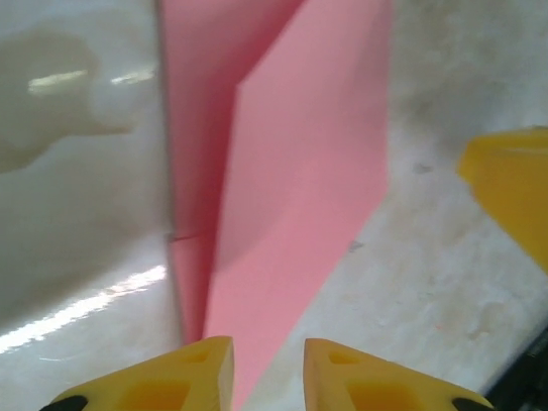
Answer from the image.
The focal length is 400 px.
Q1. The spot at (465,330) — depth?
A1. 10.7 inches

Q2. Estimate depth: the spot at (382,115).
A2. 6.4 inches

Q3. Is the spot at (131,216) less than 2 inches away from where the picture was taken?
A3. No

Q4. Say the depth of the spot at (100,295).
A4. 4.3 inches

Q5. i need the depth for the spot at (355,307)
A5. 7.3 inches

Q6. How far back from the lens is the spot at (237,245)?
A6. 5.3 inches

